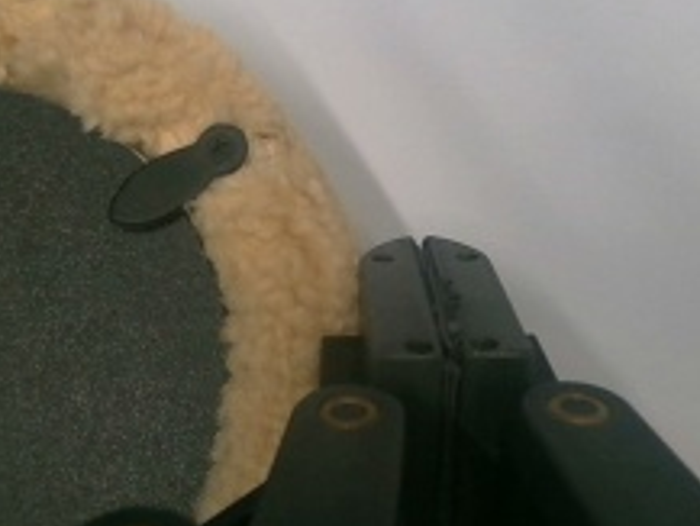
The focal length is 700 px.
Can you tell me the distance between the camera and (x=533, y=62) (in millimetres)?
133

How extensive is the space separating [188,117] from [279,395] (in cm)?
4.1

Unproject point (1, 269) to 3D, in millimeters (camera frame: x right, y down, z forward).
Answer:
(-48, 1, 98)

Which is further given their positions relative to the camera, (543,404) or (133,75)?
(133,75)

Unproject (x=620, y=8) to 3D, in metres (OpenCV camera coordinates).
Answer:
(0.053, -0.050, 0.135)

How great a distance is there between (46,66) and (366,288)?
5.7 centimetres

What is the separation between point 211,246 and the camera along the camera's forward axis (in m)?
0.097

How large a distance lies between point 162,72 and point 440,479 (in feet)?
0.222

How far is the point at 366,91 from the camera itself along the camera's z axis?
0.441ft

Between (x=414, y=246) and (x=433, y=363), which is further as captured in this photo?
(x=414, y=246)

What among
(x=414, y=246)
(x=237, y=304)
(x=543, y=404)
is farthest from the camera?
(x=414, y=246)

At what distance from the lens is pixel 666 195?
0.421 ft

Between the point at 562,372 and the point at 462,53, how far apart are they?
63mm

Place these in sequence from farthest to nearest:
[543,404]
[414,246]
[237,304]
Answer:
[414,246], [237,304], [543,404]

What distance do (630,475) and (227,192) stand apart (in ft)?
0.204

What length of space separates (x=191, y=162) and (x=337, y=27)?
53 millimetres

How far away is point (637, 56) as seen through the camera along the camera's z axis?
0.436 feet

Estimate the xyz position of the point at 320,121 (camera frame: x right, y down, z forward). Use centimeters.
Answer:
(-0.6, -2.7, 13.5)

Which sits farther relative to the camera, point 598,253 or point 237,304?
point 598,253

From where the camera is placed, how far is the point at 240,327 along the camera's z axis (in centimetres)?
9.5

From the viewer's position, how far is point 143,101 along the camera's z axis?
0.330ft

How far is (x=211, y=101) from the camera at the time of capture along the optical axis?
0.330 feet

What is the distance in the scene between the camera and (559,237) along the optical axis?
0.128 m
